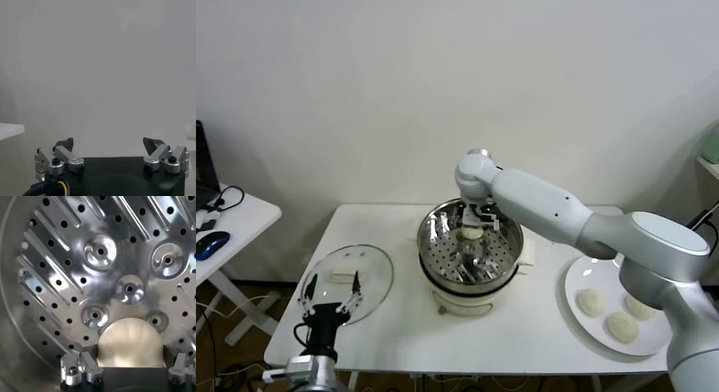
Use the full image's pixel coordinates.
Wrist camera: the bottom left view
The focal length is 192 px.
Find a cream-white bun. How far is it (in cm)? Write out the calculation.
Location: (129, 345)
Endpoints: (98, 342), (161, 342)
Size in pixels = 161 − 98 = 63 px
Physical size ≈ 7.7 cm
Distance from the camera = focal length × physical size / size in pixels = 192 × 7.7 / 63 = 23.5 cm
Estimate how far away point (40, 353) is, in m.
0.24
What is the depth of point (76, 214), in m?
0.19
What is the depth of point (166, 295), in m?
0.22
